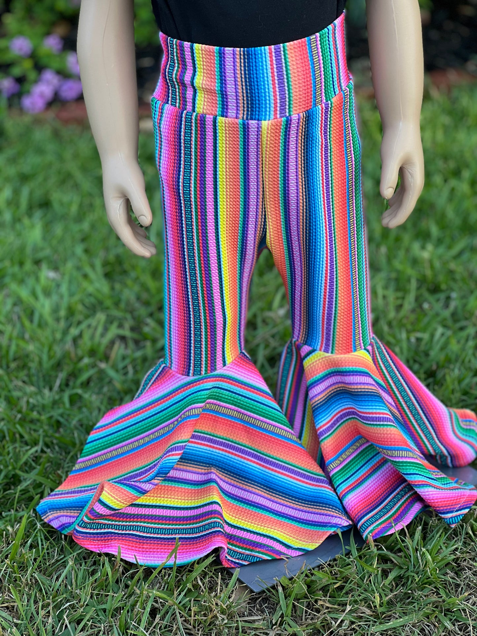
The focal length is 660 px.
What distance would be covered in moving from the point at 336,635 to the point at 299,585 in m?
0.12

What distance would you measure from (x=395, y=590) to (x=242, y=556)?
35 centimetres

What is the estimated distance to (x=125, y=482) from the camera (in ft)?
5.08

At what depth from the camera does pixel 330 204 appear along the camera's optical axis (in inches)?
56.7

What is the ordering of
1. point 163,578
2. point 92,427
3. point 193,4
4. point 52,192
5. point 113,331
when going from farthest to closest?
point 52,192, point 113,331, point 92,427, point 163,578, point 193,4

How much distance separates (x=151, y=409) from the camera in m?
1.65

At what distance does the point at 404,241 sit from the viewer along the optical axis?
2738 mm

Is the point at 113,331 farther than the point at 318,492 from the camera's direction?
Yes

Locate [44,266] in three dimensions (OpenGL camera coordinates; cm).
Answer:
(-78, 21, -266)

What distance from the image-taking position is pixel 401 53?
54.0 inches

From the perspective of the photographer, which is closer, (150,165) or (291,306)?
(291,306)

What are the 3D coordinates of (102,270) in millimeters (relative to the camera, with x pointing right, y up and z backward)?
(-551, 192, -2676)

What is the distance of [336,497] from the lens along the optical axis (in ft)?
5.23

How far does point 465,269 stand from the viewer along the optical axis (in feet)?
8.55

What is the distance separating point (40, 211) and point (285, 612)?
2253 millimetres

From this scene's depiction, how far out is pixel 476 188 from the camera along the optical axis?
10.0ft

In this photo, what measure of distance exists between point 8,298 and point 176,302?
122 cm

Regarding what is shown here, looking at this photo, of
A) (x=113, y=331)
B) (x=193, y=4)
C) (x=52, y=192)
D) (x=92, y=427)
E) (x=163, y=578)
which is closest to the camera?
(x=193, y=4)

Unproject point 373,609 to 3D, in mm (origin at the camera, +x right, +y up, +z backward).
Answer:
(293, -633, -1437)

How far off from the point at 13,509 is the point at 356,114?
4.20 ft

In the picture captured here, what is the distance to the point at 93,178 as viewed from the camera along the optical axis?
334 centimetres

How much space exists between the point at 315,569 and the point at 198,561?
0.89 feet
